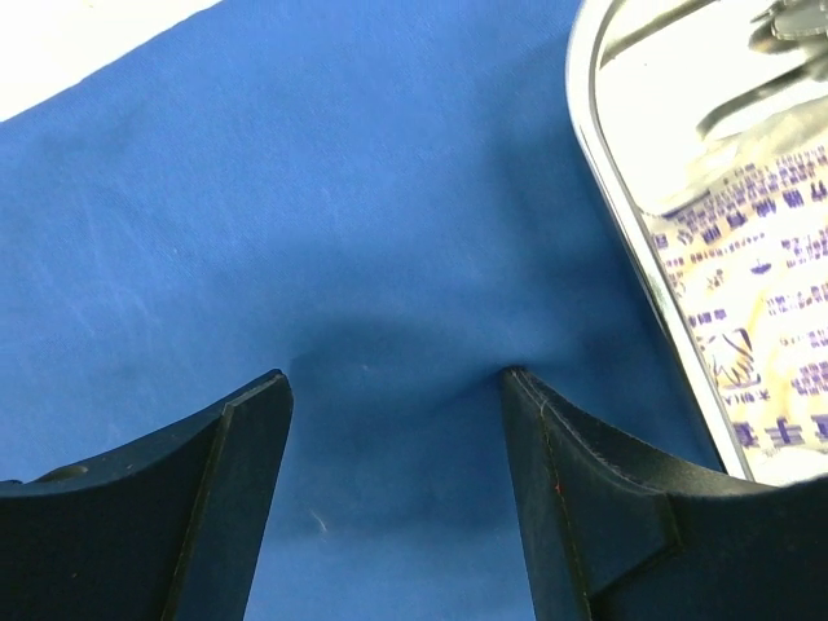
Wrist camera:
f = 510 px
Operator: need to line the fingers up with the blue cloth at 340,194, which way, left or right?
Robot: I'd say left.
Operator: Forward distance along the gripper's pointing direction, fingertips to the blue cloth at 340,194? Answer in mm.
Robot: Something like 42 mm.
